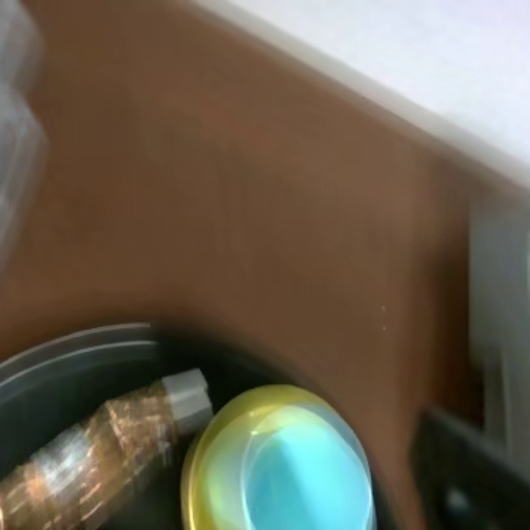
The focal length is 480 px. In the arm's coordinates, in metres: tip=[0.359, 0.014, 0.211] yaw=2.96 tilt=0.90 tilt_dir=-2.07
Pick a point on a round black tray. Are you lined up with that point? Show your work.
Round black tray: at (44, 389)
Spot straight below the gripper: (61, 448)
Error right in the image ≈ -0.013 m
Error up in the image ≈ 0.034 m
Image right, in the arm's axes = (cos(yaw), sin(yaw)) = (cos(2.96), sin(2.96)) = (-0.984, 0.181)
Image up, in the arm's axes = (-sin(yaw), cos(yaw)) = (-0.181, -0.984)
Move = error right × image right + error up × image up = -0.013 × (-0.984, 0.181) + 0.034 × (-0.181, -0.984) = (0.007, -0.036) m
New position = tip + move = (0.359, 0.014) + (0.007, -0.036) = (0.366, -0.022) m
Distance to move = √(0.007² + (-0.036)²) = 0.037 m
Lined up (within 0.02 m)? 0.037 ≥ 0.02, so no
